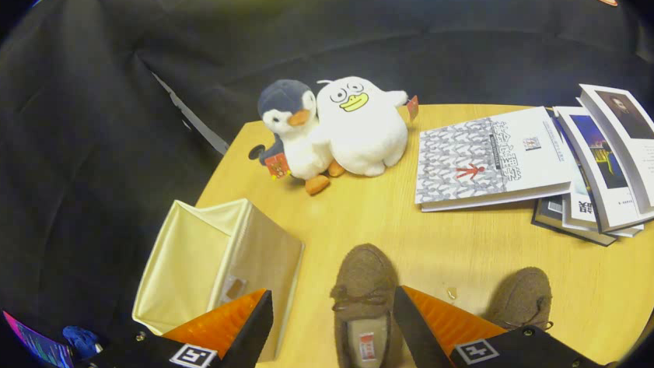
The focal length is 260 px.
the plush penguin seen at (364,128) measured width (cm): 14.8
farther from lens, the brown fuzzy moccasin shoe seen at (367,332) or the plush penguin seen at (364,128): plush penguin
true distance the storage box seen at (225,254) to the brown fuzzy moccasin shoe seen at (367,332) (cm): 20.4
